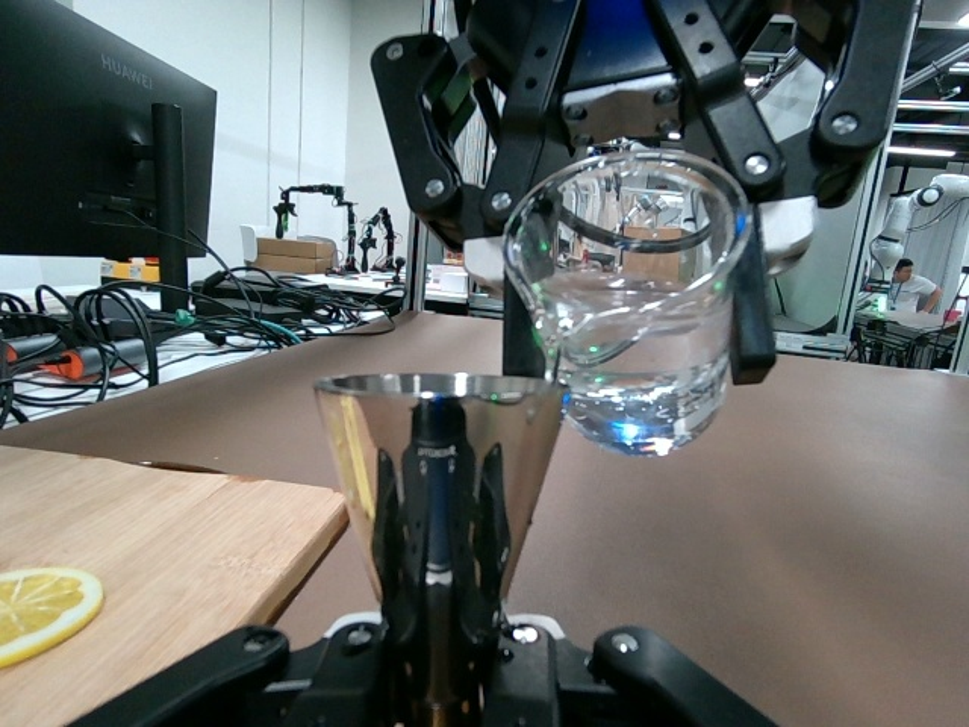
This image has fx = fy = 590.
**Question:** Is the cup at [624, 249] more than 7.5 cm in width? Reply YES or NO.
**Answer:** NO

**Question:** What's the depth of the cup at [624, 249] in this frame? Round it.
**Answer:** around 0.15 m

